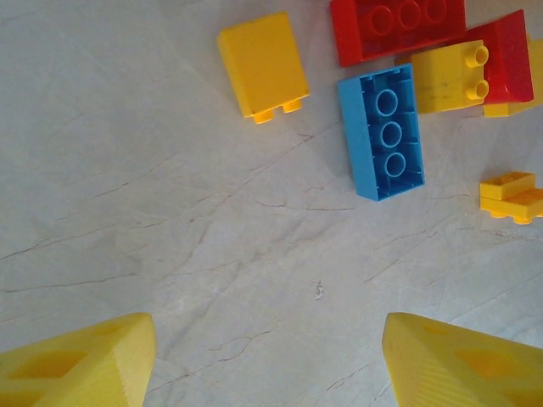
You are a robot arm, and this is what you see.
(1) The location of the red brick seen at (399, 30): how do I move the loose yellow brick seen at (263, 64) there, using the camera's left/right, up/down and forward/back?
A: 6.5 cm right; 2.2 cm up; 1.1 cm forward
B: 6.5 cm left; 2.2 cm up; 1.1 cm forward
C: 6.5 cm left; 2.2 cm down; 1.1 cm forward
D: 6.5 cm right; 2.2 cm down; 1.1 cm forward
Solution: A
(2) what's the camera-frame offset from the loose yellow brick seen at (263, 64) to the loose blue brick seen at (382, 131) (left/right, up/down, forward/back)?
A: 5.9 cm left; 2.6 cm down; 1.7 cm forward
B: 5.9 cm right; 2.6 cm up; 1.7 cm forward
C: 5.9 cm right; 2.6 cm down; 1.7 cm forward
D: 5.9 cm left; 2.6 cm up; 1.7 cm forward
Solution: C
